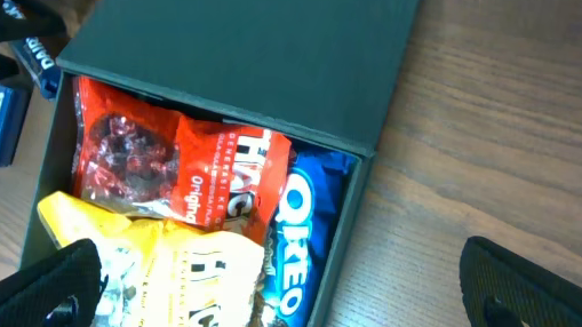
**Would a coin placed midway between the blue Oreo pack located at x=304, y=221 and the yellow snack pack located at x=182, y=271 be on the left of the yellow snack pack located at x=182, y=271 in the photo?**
no

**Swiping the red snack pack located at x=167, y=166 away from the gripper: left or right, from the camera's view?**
left

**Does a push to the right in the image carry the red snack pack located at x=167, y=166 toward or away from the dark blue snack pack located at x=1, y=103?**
away from

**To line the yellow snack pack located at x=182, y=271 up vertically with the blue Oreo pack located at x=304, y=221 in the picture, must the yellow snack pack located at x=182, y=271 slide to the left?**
no

